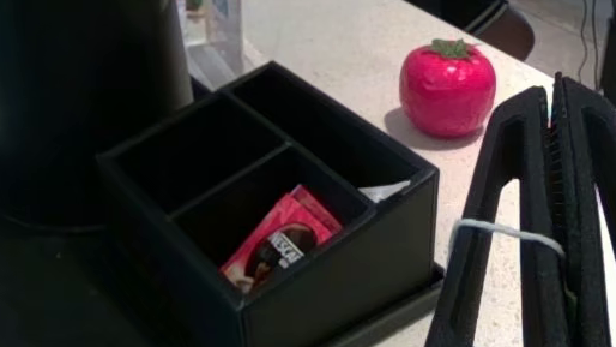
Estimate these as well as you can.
**What's the 3D distance the spot at pixel column 38, row 201 to the spot at pixel column 442, row 51?**
29.2 cm

**depth of the spot at pixel column 94, row 42**
46.8 cm

**Am I right that the spot at pixel column 336, row 271 is closer to the camera than the spot at pixel column 1, row 93, or not?**
yes

**How far do you reckon the spot at pixel column 352, row 327 is from the spot at pixel column 94, row 42?**
21.6 cm

